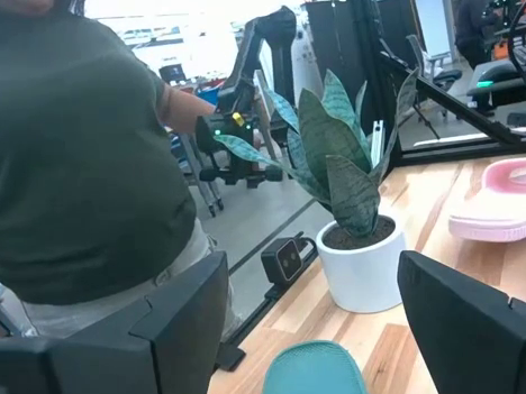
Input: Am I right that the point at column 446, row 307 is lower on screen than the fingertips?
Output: Yes
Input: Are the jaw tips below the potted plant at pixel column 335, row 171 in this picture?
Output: Yes
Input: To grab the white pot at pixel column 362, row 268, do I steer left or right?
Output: Right
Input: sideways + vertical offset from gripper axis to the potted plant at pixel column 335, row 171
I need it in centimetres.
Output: Right by 3.8 cm, down by 3.2 cm
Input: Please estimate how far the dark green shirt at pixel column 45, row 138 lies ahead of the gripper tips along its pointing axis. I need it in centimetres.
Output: 33.1 cm
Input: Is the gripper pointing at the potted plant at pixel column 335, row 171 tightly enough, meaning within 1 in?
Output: No
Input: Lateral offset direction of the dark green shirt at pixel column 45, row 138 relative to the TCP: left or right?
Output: Left
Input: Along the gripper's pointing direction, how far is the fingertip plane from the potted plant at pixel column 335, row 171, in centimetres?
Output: 21.5 cm
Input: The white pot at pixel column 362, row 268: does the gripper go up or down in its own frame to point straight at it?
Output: Down
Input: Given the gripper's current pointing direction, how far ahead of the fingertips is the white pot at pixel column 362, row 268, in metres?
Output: 0.218 m
